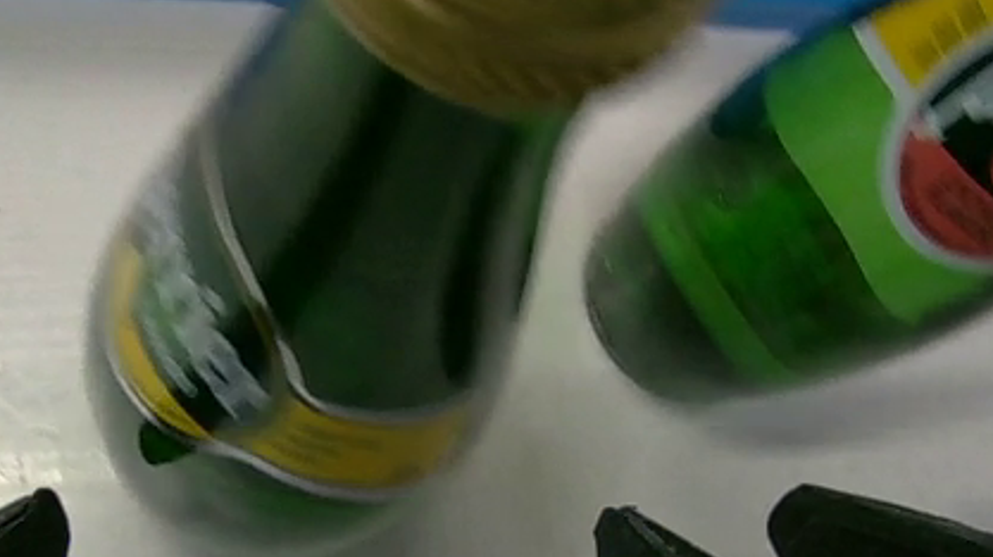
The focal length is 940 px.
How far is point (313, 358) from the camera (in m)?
0.10
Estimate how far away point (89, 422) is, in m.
0.21
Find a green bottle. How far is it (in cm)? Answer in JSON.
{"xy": [925, 155], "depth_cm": 14.6}
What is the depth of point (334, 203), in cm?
8.1
